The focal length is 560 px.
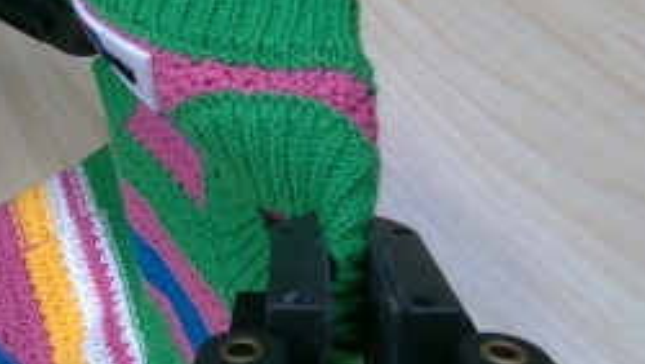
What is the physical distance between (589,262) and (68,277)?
0.184 metres

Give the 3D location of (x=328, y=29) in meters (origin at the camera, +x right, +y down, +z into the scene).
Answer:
(0.001, -0.034, 0.128)

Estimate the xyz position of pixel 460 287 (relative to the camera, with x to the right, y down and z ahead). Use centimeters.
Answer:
(4.7, 3.6, 19.3)

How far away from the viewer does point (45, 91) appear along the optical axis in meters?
0.261

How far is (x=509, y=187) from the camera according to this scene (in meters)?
0.212

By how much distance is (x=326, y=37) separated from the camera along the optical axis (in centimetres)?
12.7

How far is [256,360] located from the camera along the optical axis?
0.066 m

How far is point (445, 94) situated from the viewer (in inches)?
9.35

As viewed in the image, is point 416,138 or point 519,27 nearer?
point 416,138

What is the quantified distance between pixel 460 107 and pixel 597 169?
56 mm

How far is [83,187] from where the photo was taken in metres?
0.219

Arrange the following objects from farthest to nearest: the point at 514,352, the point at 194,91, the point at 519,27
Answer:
the point at 519,27 > the point at 194,91 > the point at 514,352

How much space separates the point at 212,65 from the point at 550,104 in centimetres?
15.3

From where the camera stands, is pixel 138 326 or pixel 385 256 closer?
pixel 385 256

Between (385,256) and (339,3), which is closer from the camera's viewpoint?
(385,256)

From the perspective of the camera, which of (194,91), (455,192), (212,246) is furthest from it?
(455,192)

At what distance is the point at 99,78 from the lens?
0.192 metres

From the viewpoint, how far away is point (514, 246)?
20.0cm

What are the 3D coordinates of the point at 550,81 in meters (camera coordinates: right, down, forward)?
(0.092, -0.040, 0.236)

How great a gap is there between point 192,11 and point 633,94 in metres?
0.178

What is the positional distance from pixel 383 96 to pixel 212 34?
11.9 centimetres

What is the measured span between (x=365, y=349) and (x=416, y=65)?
176 mm

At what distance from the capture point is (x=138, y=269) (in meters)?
0.194
